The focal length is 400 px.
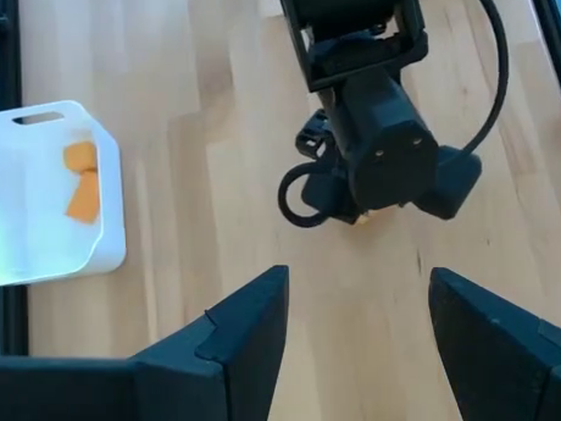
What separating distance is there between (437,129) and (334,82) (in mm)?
290

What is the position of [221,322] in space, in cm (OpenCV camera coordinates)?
(-1.1, 2.1, 7.3)

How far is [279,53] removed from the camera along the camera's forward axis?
1.809 feet

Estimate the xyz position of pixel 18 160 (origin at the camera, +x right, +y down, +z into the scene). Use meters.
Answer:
(-0.337, -0.064, 0.550)

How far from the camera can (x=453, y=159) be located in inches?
12.41

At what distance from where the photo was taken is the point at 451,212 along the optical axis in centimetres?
32.4

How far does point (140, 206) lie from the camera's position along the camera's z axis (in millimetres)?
530

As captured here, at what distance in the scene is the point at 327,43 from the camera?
0.260m

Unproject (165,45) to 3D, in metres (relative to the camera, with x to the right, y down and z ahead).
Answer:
(-0.160, -0.232, 0.579)

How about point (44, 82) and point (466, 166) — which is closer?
point (466, 166)

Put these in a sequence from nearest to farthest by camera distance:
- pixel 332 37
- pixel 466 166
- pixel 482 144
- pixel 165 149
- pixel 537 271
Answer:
pixel 332 37
pixel 466 166
pixel 537 271
pixel 482 144
pixel 165 149

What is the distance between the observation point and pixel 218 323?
0.073 m

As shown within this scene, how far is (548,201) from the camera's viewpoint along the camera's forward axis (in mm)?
455

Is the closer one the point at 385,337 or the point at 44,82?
the point at 385,337

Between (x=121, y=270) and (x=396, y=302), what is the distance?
0.342 meters

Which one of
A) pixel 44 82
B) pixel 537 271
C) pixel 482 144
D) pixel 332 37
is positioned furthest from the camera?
pixel 44 82

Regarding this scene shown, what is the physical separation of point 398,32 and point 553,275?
14.31 inches

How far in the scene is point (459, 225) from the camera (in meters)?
0.465

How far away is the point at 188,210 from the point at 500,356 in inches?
18.90

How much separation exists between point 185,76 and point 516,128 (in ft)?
1.471

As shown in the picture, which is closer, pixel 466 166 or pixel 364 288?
pixel 466 166

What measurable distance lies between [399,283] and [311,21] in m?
0.320

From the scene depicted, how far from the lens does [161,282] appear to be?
1.652 ft
